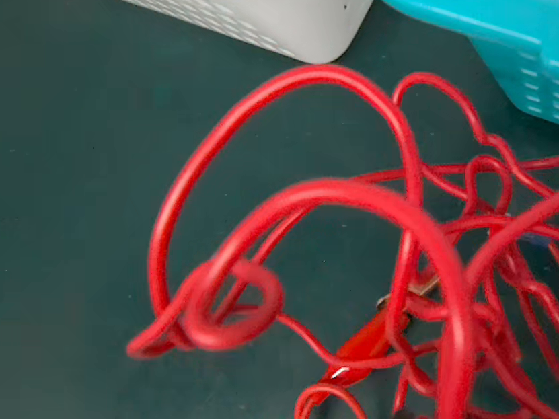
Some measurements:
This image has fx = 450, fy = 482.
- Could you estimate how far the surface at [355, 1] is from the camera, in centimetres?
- About 20.2 centimetres.
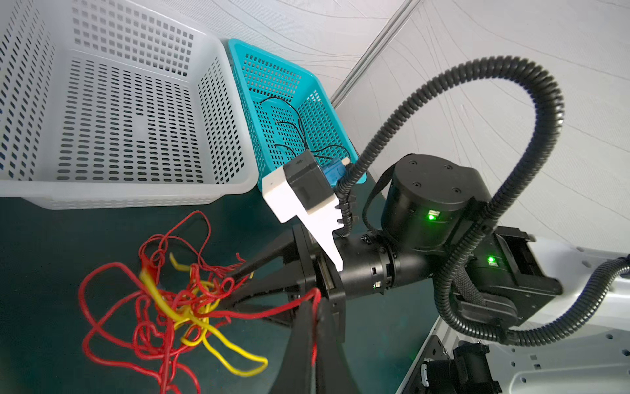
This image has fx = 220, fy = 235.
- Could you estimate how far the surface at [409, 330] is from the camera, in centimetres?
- About 48.9 centimetres.
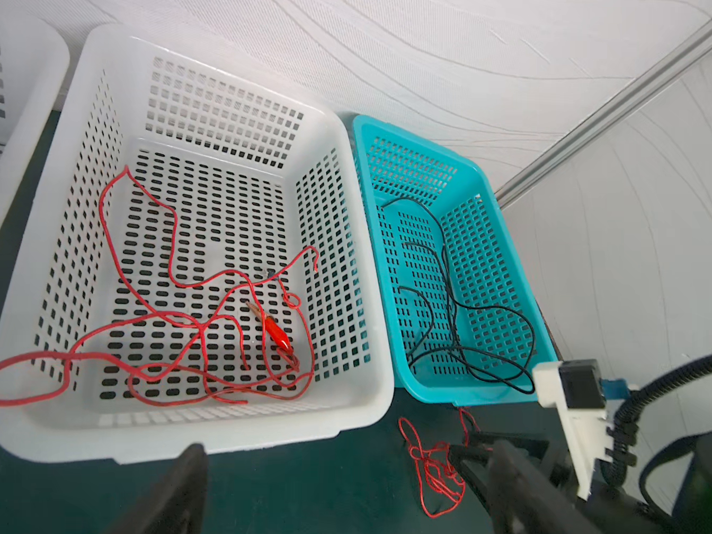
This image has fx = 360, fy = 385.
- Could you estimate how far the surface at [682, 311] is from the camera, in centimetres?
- About 56.5 centimetres.
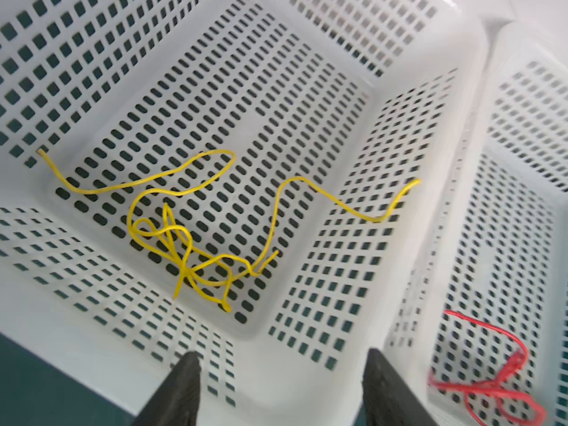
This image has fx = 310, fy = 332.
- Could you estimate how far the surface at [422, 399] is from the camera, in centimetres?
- About 16.7 centimetres.
